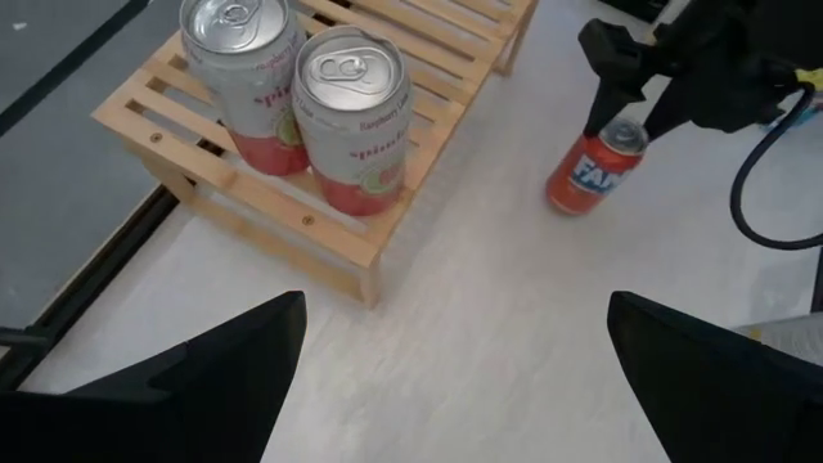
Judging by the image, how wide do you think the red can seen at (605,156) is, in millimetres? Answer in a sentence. The physical width of the red can seen at (605,156) comes out to 60 millimetres.
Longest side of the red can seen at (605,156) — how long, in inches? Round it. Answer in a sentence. Physically, the red can seen at (605,156) is about 5 inches in length.
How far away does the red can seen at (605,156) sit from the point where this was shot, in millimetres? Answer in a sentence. Seen from the camera, the red can seen at (605,156) lies at a depth of 403 millimetres.
